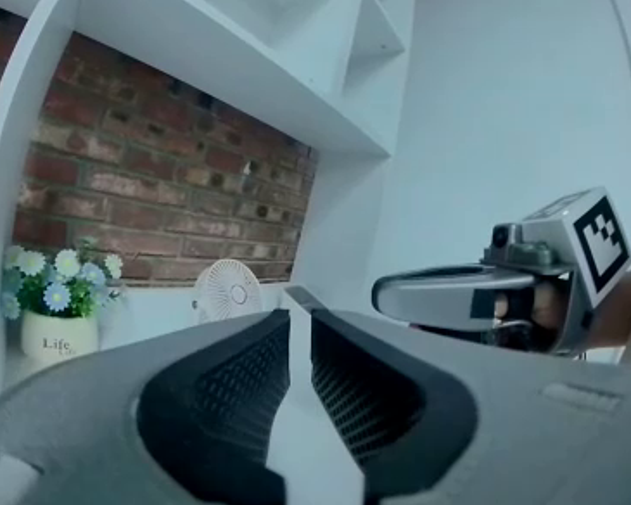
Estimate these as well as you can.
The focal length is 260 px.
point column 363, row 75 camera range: 65.5 centimetres
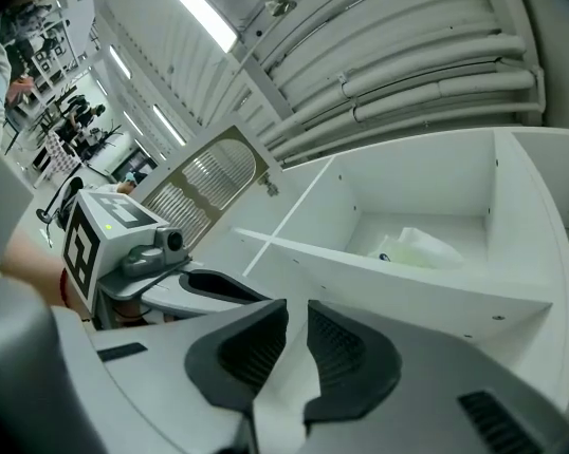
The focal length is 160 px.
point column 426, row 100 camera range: 46.3 centimetres
